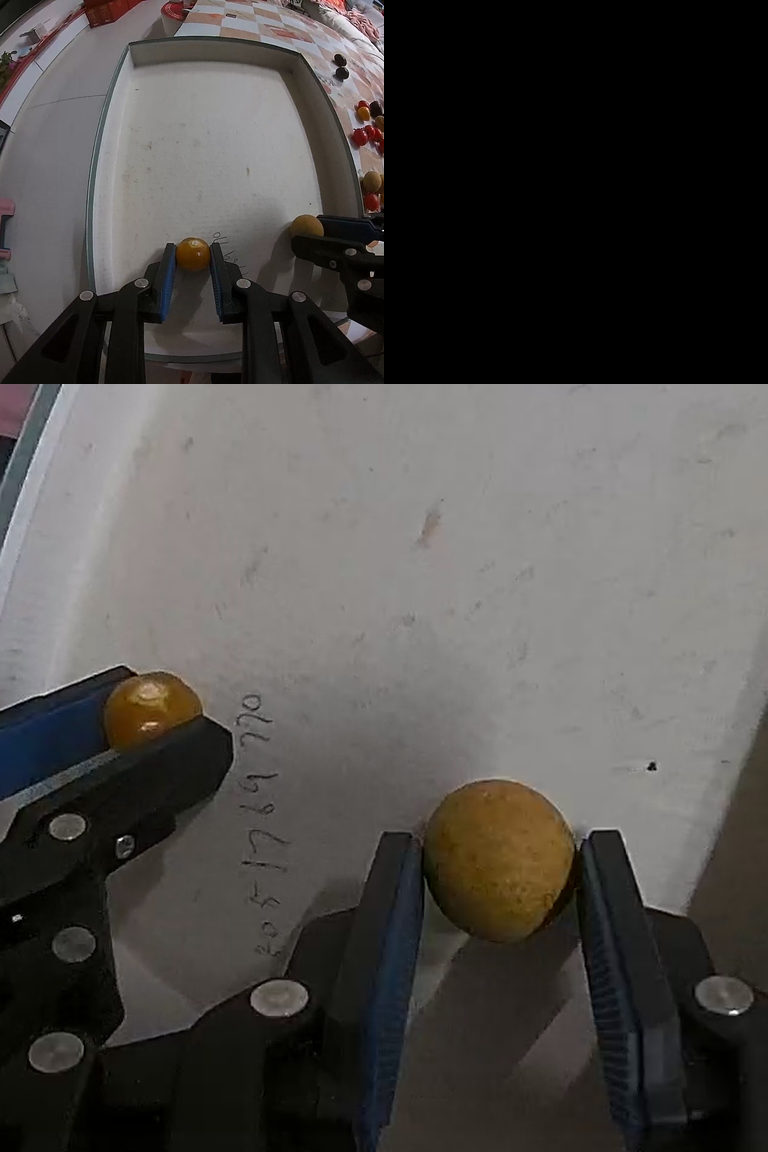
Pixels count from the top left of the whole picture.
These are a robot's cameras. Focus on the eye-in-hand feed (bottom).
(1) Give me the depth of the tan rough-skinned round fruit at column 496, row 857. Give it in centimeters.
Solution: 11.1
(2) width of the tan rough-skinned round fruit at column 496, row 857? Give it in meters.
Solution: 0.024
